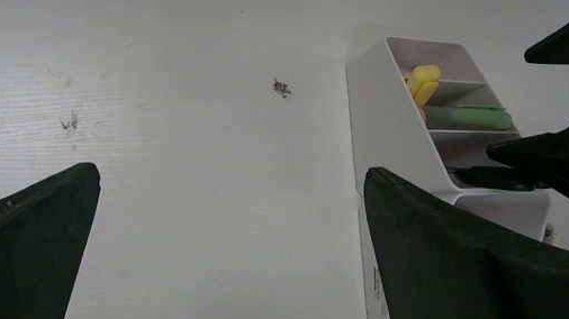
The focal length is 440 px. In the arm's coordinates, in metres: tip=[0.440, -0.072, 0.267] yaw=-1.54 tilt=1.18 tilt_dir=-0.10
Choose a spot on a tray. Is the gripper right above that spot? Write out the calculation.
Tray: pixel (376, 117)
Spot straight below the gripper: (148, 217)
Gap right in the image ≈ 0.191 m
Gap up in the image ≈ 0.091 m
Image right, in the arm's axes = (cos(yaw), sin(yaw)) = (cos(-1.54), sin(-1.54)) = (0.031, -1.000)
Image up, in the arm's axes = (-sin(yaw), cos(yaw)) = (1.000, 0.031)
Move = gap right × image right + gap up × image up = 0.191 × (0.031, -1.000) + 0.091 × (1.000, 0.031) = (0.097, -0.188) m
Goal = tip + move = (0.440, -0.072) + (0.097, -0.188) = (0.537, -0.260) m
Length of the move = √(0.097² + (-0.188)²) = 0.212 m
Lined up (within 0.02 m)? 0.212 ≥ 0.02, so no
